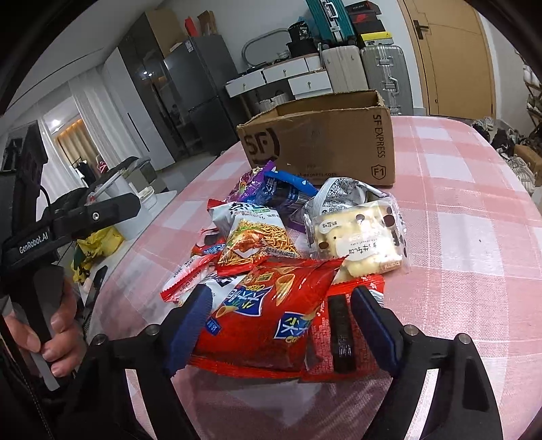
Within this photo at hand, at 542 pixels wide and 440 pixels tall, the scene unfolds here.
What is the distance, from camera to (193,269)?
216 mm

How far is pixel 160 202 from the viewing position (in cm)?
91.7

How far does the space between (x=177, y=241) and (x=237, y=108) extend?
2529mm

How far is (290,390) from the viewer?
139 millimetres

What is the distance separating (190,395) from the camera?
0.15m

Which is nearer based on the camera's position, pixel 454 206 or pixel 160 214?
pixel 454 206

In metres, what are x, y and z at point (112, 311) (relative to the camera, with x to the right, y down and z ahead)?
(-0.329, 0.153, 0.287)

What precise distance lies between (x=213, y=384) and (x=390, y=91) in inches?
89.31

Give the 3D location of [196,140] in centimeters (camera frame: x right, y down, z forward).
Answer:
(-124.8, -138.7, 269.9)

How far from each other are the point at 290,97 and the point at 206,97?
3.465ft

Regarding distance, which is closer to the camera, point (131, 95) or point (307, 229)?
point (307, 229)

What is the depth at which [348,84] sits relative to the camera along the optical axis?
5.234 ft

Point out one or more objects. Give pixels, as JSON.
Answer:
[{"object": "red chip bag", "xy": [268, 315]}]

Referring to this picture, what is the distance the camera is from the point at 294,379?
0.14 metres

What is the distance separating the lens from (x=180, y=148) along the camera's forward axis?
2.90 metres

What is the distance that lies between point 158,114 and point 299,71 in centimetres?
225.8

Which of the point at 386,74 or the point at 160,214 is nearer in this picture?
the point at 160,214

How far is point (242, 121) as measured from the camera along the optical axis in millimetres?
2391
